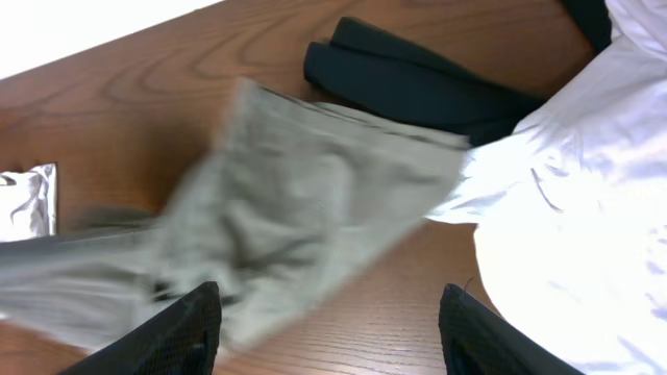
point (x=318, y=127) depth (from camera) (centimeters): 40.5
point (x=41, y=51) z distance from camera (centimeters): 64.1
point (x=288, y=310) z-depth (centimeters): 38.7
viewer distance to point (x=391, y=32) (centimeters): 40.4
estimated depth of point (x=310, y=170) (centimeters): 39.7
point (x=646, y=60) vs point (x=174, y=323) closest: point (x=174, y=323)
